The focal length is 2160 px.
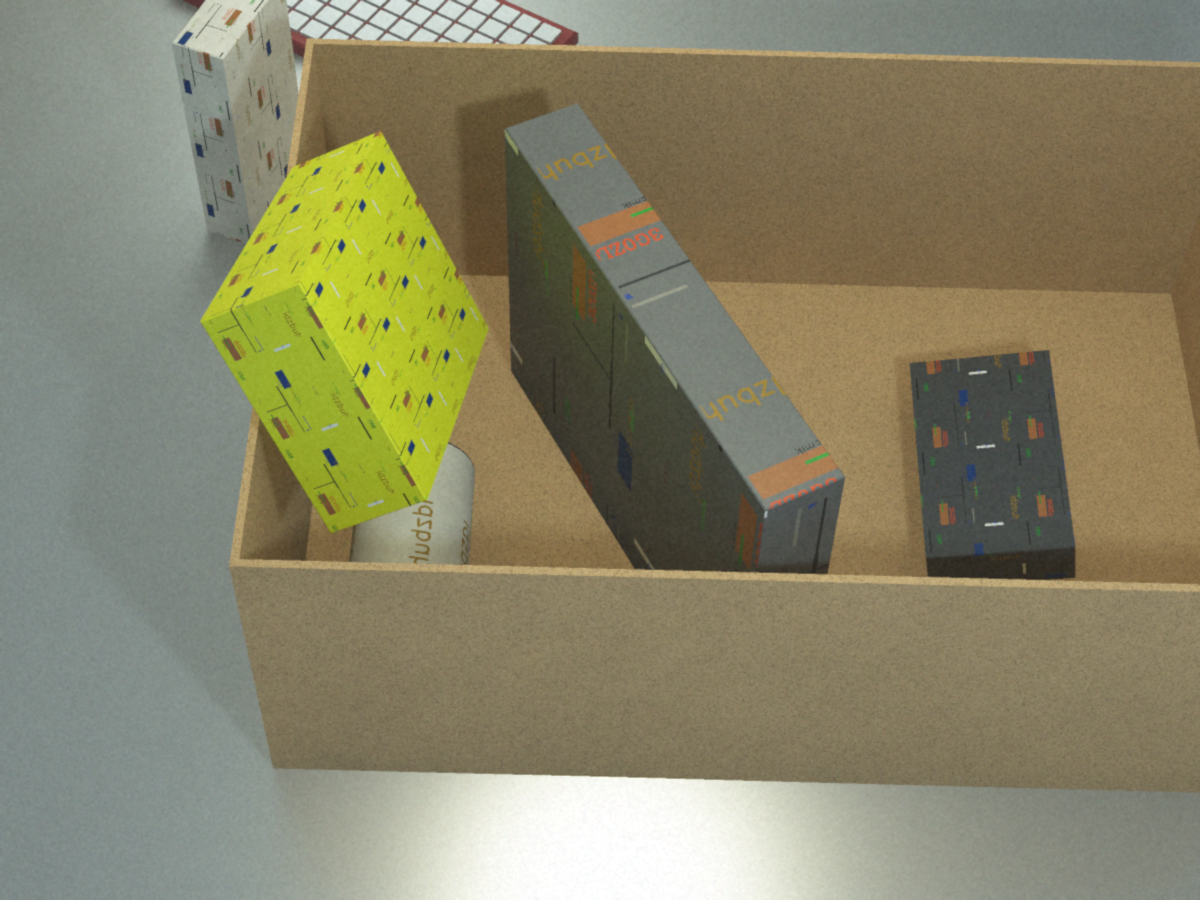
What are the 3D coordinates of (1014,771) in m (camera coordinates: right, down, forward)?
(0.247, 0.191, 1.288)

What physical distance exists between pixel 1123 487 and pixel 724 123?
358mm

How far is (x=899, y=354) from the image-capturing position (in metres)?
1.501

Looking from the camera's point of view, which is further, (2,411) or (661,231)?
(2,411)

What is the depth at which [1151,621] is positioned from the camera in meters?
1.152

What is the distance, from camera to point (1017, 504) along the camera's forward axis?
136.8cm

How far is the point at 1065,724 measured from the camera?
4.075 feet

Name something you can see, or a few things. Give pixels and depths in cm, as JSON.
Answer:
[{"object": "box", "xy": [992, 468], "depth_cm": 138.8}]

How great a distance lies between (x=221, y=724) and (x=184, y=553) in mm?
131

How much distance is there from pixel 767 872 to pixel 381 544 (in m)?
0.303

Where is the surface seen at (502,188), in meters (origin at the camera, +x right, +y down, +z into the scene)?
(-0.066, -0.177, 1.466)

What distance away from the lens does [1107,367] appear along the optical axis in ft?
4.912

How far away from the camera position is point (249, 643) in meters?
1.189

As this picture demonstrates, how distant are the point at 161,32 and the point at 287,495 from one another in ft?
1.786

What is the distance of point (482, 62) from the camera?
137.4 cm

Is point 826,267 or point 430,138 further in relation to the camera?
point 826,267

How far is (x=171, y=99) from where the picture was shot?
1.643 meters

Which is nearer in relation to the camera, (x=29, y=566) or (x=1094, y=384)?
(x=29, y=566)
